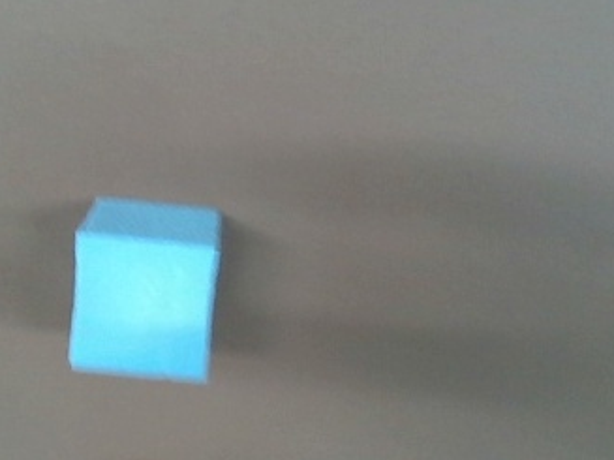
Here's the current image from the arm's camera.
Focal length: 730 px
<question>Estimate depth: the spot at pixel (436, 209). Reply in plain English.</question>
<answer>The image puts the spot at pixel (436, 209) at a depth of 36.6 cm.</answer>
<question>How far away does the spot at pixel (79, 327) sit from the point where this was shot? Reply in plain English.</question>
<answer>From where the picture was taken, the spot at pixel (79, 327) is about 30.0 cm away.</answer>
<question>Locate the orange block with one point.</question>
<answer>I don't see an orange block.</answer>
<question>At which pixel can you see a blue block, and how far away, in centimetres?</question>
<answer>(147, 291), 29.8 cm</answer>
